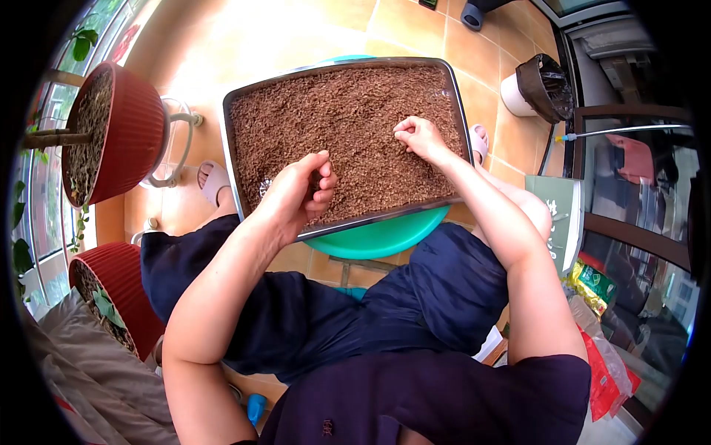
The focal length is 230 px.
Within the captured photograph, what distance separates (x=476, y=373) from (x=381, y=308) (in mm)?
276

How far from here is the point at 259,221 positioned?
0.762 feet

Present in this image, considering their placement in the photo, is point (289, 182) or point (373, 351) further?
point (373, 351)

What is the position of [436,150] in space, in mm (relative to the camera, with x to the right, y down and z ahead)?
(135, -135, 363)

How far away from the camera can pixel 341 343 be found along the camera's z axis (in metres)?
0.369

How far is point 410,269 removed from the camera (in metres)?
0.496

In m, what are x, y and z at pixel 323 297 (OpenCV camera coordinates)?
(-0.076, 0.150, 0.474)

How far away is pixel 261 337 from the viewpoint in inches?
11.70

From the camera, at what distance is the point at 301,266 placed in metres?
0.716

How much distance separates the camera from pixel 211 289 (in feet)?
0.709

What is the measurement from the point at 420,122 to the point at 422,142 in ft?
0.158

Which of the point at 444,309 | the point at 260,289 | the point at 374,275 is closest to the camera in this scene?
the point at 260,289

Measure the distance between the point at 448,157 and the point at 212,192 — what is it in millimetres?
629

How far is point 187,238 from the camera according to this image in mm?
312

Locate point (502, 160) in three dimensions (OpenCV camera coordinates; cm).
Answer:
(60.2, -28.0, 78.3)

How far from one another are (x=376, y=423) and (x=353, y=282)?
61.0 centimetres

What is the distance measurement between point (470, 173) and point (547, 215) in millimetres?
184

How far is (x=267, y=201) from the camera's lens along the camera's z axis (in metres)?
0.241

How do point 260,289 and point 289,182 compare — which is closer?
point 289,182

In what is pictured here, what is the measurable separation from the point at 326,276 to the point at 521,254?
0.592 m

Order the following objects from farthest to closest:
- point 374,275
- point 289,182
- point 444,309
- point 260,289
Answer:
point 374,275 → point 444,309 → point 260,289 → point 289,182

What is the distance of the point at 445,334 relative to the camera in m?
0.382
